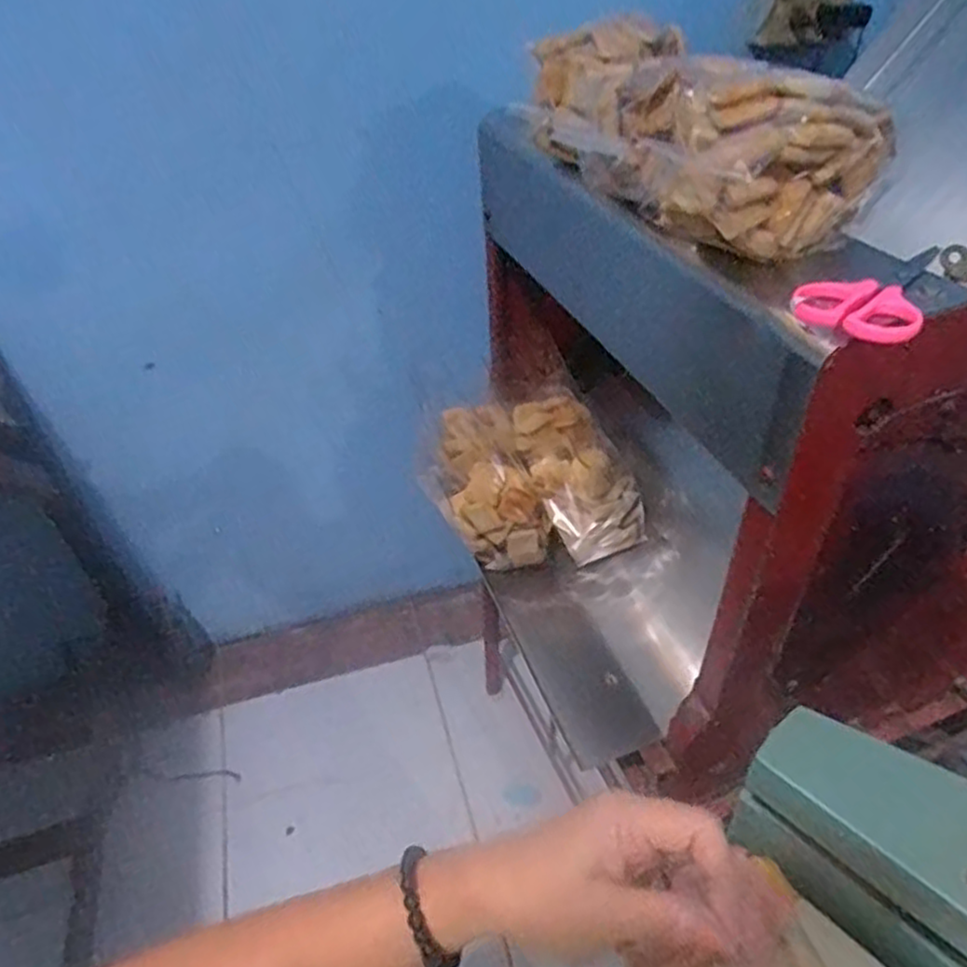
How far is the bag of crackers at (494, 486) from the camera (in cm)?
89.0
